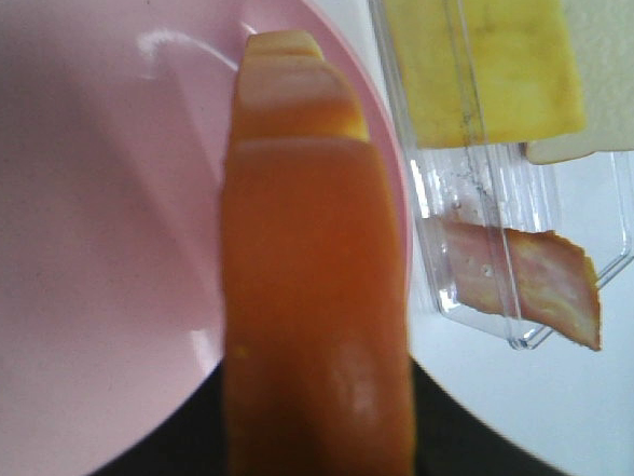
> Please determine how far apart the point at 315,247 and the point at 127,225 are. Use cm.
13.6 cm
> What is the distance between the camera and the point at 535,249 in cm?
22.0 cm
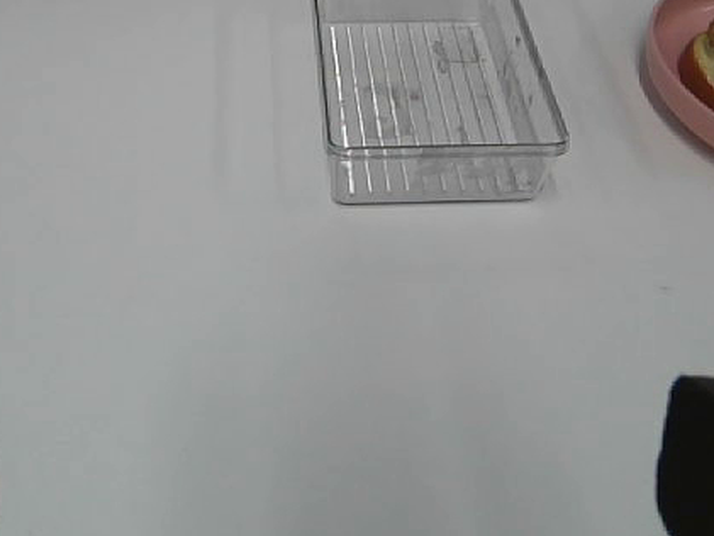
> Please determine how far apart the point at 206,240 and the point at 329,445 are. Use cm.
13.7 cm
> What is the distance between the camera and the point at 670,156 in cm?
52.0 cm
